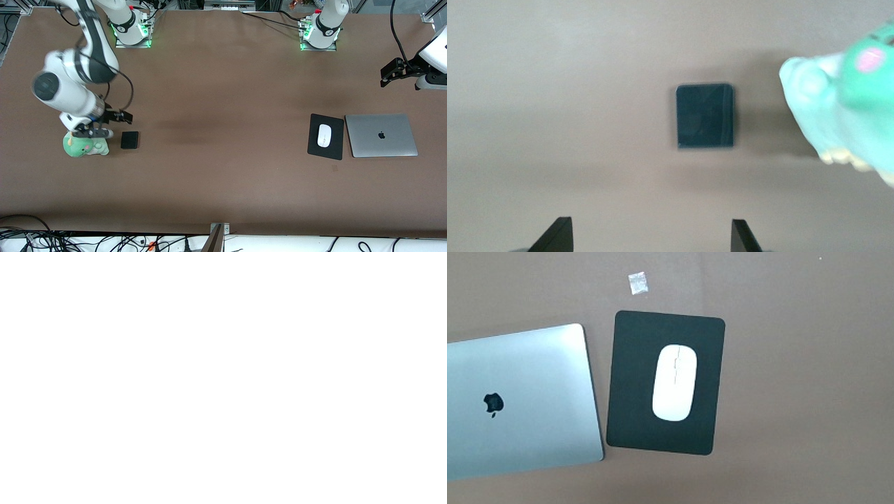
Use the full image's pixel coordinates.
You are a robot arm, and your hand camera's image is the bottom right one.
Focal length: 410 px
<question>How wide does the mouse located at (675,382) measure? Report lengths in m. Roughly is fine. Tell me briefly.</question>
<answer>Close to 0.06 m.</answer>
<question>How long is the mouse located at (675,382), as best you can tell? Report lengths in m. Roughly is fine. Tell me briefly.</question>
<answer>I'd put the mouse located at (675,382) at 0.11 m.</answer>
<question>How far are the mouse located at (675,382) and the laptop located at (496,401) from each other? Report lengths in m. Roughly is fine. Tell me briefly.</question>
<answer>Roughly 0.27 m.</answer>
<question>Guess how far the mouse located at (675,382) is from the lens. Report lengths in m. Roughly is fine. Tell me briefly.</question>
<answer>The mouse located at (675,382) sits about 0.61 m away.</answer>
